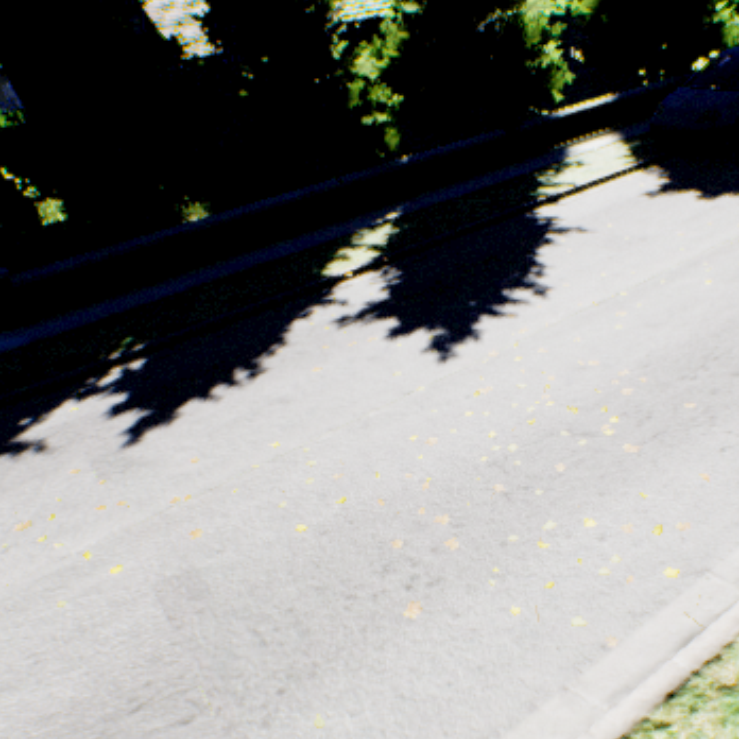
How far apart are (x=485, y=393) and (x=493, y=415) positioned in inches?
18.0

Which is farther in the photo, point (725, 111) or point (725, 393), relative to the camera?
point (725, 111)

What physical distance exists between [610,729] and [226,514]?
13.3 feet

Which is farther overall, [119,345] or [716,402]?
[119,345]

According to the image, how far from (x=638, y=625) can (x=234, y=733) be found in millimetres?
2656

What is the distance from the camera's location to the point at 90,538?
6.61 metres

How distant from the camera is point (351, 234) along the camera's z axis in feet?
45.7

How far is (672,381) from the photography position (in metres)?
6.57

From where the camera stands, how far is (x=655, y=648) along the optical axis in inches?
152

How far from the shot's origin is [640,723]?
3332mm

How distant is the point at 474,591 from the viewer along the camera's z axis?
15.5 feet

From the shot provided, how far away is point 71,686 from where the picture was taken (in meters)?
4.94

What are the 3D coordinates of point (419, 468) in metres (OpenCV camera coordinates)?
(0.49, 0.95, 6.30)

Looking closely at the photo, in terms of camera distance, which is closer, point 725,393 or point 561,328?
point 725,393

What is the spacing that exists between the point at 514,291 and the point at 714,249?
2974 millimetres

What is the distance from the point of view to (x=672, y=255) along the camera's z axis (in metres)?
9.57

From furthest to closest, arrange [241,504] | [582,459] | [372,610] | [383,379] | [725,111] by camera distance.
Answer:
[725,111]
[383,379]
[241,504]
[582,459]
[372,610]

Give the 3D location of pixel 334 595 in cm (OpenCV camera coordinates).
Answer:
(-24, 172, 507)

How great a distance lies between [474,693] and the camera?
3.95 m

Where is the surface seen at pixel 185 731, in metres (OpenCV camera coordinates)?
(-1.15, 2.32, 4.31)

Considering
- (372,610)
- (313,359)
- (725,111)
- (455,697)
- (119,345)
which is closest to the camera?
(455,697)

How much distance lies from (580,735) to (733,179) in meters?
11.9

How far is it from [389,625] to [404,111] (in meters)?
15.4
